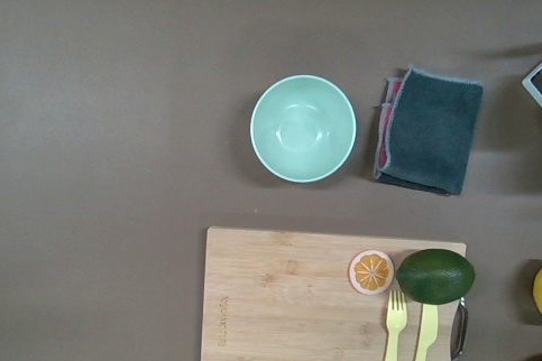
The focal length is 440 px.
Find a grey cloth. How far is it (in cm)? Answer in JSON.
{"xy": [431, 113], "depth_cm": 52.5}
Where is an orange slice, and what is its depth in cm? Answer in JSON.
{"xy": [371, 272], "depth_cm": 54.8}
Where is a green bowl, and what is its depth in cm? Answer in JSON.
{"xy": [302, 119], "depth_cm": 52.8}
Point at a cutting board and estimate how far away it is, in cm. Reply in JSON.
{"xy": [290, 326], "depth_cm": 56.2}
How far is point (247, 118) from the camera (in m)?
0.544
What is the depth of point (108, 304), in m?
0.576
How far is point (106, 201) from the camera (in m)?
0.559
